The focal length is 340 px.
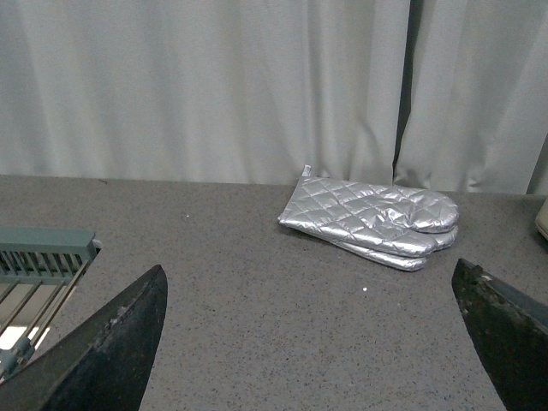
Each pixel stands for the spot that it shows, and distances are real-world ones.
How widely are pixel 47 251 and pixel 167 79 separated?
319 mm

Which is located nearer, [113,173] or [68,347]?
[68,347]

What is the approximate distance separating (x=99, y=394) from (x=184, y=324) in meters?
0.342

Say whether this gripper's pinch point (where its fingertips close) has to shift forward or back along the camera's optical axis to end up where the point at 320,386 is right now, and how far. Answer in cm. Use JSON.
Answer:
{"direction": "forward", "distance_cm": 23.3}

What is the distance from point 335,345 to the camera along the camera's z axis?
0.373 m

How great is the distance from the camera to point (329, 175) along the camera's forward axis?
642 mm

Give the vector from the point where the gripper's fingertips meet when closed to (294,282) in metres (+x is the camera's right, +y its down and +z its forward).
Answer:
(0.017, 0.076, 0.345)

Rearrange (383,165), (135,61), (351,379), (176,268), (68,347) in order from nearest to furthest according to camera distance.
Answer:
(68,347) < (351,379) < (176,268) < (135,61) < (383,165)

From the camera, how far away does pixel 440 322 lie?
0.404m

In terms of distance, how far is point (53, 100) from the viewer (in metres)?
0.584

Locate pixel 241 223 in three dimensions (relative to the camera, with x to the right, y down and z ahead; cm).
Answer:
(-5.3, 2.0, 55.2)

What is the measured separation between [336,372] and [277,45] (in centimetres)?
45.5

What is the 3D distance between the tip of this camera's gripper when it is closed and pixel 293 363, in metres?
0.289

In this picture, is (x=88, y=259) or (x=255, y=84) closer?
(x=88, y=259)

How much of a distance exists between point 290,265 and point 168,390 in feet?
0.715

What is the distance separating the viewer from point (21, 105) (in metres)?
0.592

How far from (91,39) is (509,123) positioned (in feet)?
2.291

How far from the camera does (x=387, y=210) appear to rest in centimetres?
52.4

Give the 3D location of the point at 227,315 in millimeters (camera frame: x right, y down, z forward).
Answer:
(-55, 123, 401)

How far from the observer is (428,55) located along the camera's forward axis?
1.673ft

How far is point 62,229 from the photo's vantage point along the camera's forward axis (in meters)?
0.501

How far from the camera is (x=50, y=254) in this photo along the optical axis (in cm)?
48.8

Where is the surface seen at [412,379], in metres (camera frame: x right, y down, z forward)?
(0.140, 0.171, 0.343)

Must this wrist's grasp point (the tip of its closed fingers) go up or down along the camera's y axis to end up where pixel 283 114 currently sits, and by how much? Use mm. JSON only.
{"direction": "up", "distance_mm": 181}

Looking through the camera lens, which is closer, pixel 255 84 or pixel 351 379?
pixel 351 379

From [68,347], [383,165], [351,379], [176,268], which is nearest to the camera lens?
[68,347]

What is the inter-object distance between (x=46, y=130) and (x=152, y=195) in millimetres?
230
